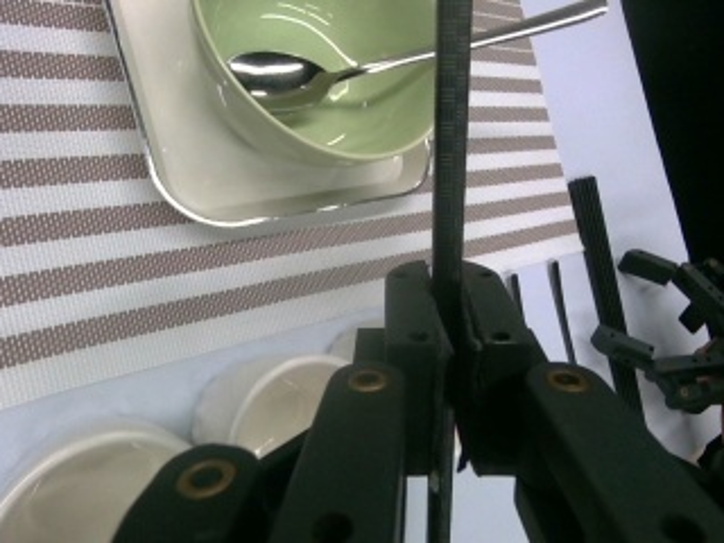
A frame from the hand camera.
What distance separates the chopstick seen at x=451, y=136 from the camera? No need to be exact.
It's roughly 8 cm from the lens.
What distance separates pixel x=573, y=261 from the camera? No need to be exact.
It's roughly 37 cm from the lens.
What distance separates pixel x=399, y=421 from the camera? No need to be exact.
It's roughly 6 cm from the lens.
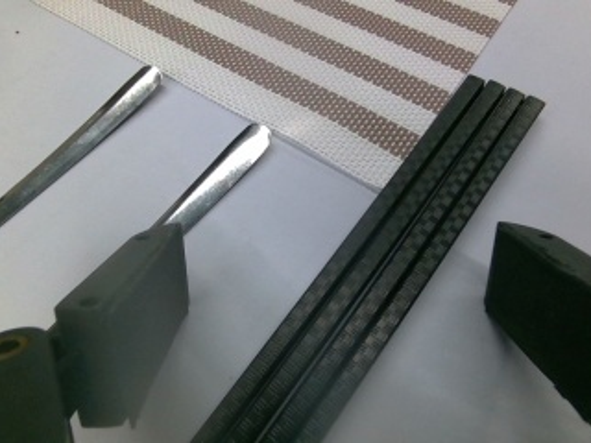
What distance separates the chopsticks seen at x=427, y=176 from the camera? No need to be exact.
It's roughly 11 cm from the lens.
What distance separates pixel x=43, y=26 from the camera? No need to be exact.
It's roughly 16 cm from the lens.
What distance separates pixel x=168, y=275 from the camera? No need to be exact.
It's roughly 8 cm from the lens.
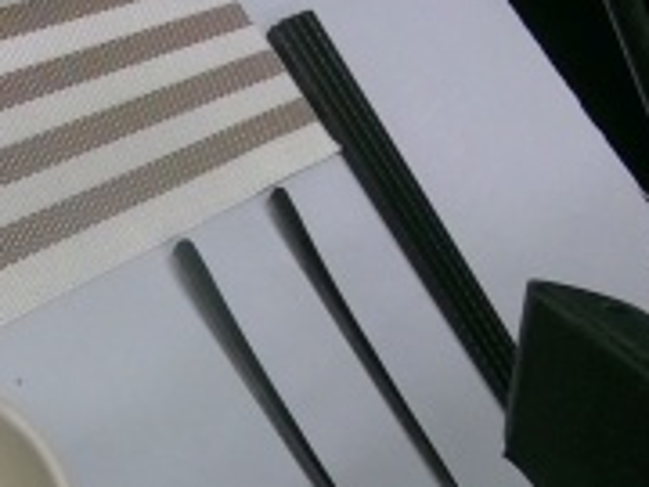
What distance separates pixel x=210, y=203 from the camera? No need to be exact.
It's roughly 26 cm from the lens.
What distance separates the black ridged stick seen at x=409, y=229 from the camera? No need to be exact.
It's roughly 31 cm from the lens.
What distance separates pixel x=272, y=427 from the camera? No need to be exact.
It's roughly 24 cm from the lens.
